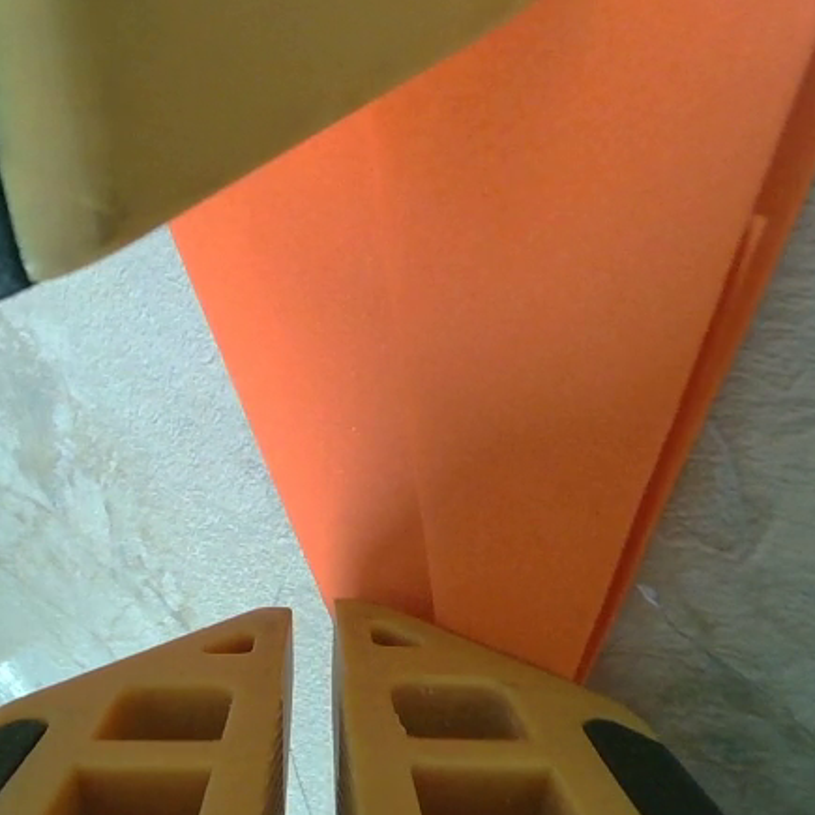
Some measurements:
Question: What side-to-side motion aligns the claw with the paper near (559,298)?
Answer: right 0.021 metres

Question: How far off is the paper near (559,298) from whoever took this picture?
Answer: about 0.065 metres

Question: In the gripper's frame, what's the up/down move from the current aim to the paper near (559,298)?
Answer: up 0.049 metres

